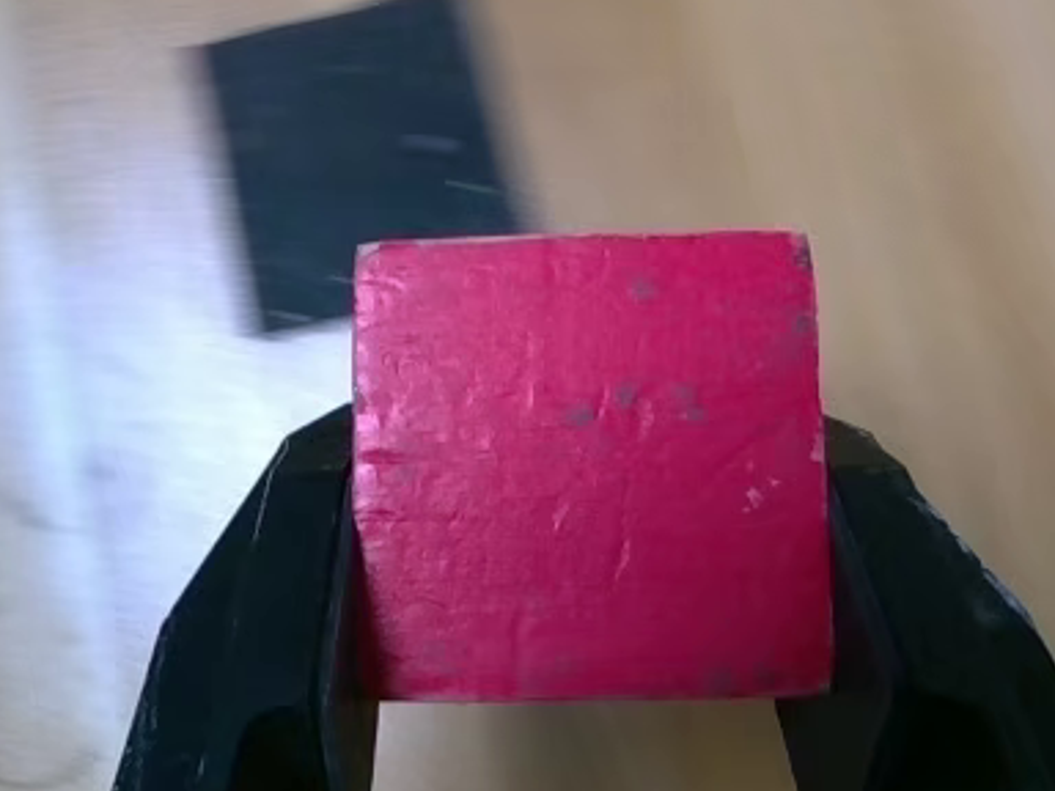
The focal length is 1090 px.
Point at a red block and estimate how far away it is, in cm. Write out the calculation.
Position in the image: (583, 460)
Opposite edges: (352, 473), (821, 463)
Span in pixels = √((821 - 352)² + (473 - 463)²) = 469 px
Physical span ≈ 4.0 cm
Distance from the camera = focal length × physical span / span in pixels = 1090 × 4.0 / 469 = 9.3 cm
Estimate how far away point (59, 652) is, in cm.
16.6
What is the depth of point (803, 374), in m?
0.092
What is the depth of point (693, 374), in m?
0.092
